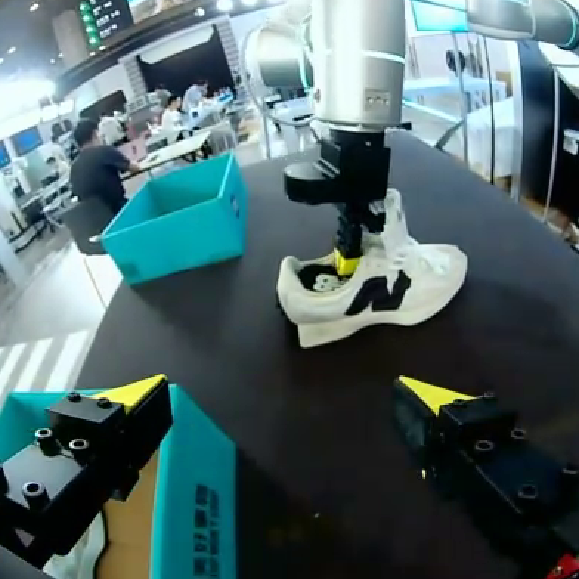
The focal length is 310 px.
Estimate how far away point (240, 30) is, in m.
5.220
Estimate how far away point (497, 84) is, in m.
1.849
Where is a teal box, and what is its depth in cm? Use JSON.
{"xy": [183, 222], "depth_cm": 60.7}
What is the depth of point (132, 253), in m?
0.638
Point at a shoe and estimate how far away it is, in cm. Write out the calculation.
Position in the image: (402, 284)
Edges: (297, 327), (425, 244)
Span in pixels = √((425 − 297)² + (327 − 244)²) = 153 px
Physical span ≈ 21.1 cm
Depth = focal length × physical span / span in pixels = 310 × 21.1 / 153 = 42.8 cm
